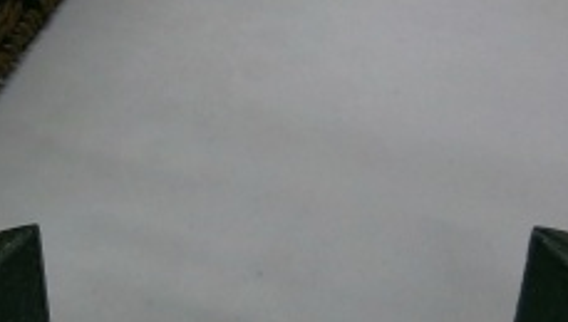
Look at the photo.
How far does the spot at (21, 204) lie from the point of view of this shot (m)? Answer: 0.136 m
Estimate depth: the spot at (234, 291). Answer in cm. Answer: 12.6 cm
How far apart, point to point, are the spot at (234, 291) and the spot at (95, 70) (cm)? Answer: 8.9 cm
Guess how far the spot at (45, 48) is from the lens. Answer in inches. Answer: 6.9 in
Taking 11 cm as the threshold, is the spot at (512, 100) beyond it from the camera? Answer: yes
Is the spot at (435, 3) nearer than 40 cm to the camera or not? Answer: yes
